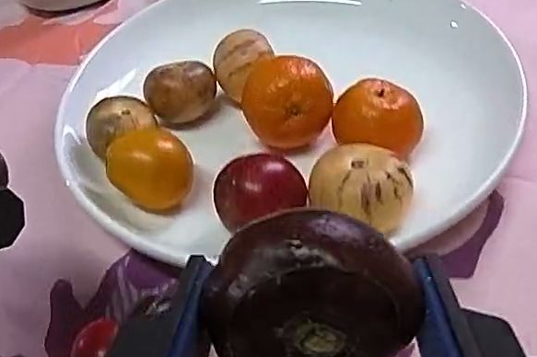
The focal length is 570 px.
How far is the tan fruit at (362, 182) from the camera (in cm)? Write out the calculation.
Physical size ≈ 4.4 cm
Opposite edges: (315, 164), (411, 201)
Apparent size = √((411 − 315)² + (201 − 164)²) = 103 px
Distance = focal length × physical size / apparent size = 570 × 4.4 / 103 = 24.3 cm
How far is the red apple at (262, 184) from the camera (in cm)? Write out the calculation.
Physical size ≈ 3.8 cm
Opposite edges: (215, 202), (299, 171)
Apparent size = √((299 − 215)² + (202 − 171)²) = 90 px
Distance = focal length × physical size / apparent size = 570 × 3.8 / 90 = 24.1 cm
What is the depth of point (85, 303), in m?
0.24
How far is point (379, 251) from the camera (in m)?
0.10
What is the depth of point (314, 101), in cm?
27.6
